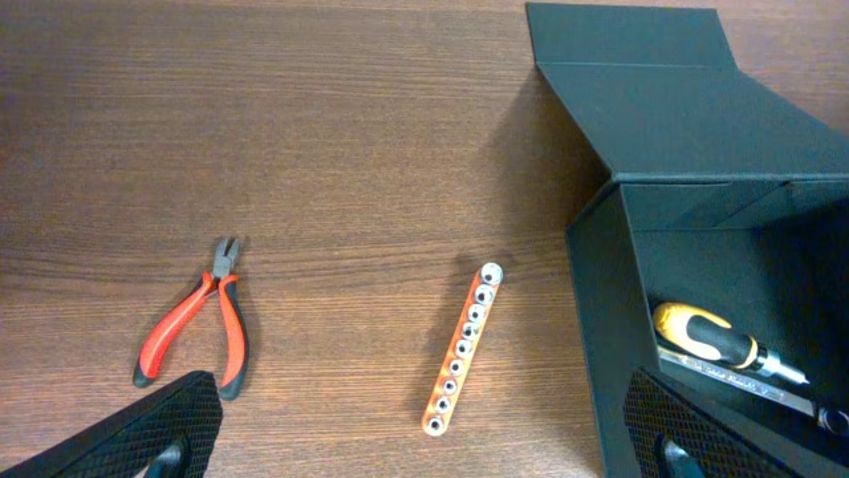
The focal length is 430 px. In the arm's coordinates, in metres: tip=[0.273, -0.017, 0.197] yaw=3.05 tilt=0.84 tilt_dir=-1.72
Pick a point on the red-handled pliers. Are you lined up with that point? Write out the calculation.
Red-handled pliers: pixel (216, 280)
Going straight down, the gripper lands at: (404, 405)
Offset right in the image ≈ -0.132 m
Offset up in the image ≈ 0.079 m
Image right, in the arm's axes = (cos(yaw), sin(yaw)) = (cos(3.05), sin(3.05)) = (-0.996, 0.091)
Image up, in the arm's axes = (-sin(yaw), cos(yaw)) = (-0.091, -0.996)
Move = offset right × image right + offset up × image up = -0.132 × (-0.996, 0.091) + 0.079 × (-0.091, -0.996) = (0.124, -0.091) m
Goal = tip + move = (0.273, -0.017) + (0.124, -0.091) = (0.397, -0.108) m
Length of the move = √(0.124² + (-0.091)²) = 0.154 m
Lined up (within 0.02 m)? 0.154 ≥ 0.02, so no
